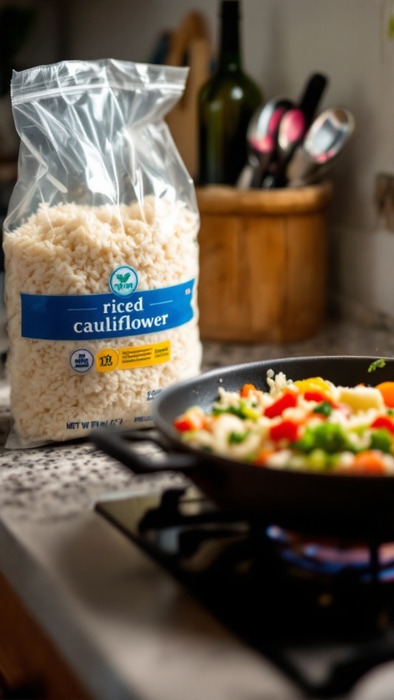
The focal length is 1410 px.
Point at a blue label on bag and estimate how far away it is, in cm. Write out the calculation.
Location: (106, 314)
Edge pixels: (22, 321), (190, 306)
Apparent size = √((190 − 22)² + (321 − 306)²) = 169 px
Real size ≈ 14.5 cm
Distance from the camera = focal length × real size / apparent size = 1410 × 14.5 / 169 = 121.0 cm
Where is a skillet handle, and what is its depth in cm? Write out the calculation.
Location: (135, 457)
Edge pixels: (89, 436), (196, 465)
Apparent size = √((196 − 89)² + (465 − 436)²) = 111 px
Real size ≈ 7.5 cm
Distance from the camera = focal length × real size / apparent size = 1410 × 7.5 / 111 = 95.3 cm
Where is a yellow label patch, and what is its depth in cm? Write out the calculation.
Location: (133, 356)
Edge pixels: (96, 362), (169, 351)
Apparent size = √((169 − 96)² + (362 − 351)²) = 74 px
Real size ≈ 6.5 cm
Distance from the camera = focal length × real size / apparent size = 1410 × 6.5 / 74 = 123.9 cm
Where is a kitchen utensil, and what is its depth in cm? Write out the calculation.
Location: (294, 130)
Edge pixels: (269, 187), (319, 74)
Apparent size = √((319 − 269)² + (187 − 74)²) = 124 px
Real size ≈ 13.8 cm
Distance from the camera = focal length × real size / apparent size = 1410 × 13.8 / 124 = 156.9 cm
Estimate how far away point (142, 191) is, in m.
1.260
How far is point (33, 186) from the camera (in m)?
1.244
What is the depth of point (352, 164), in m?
1.613
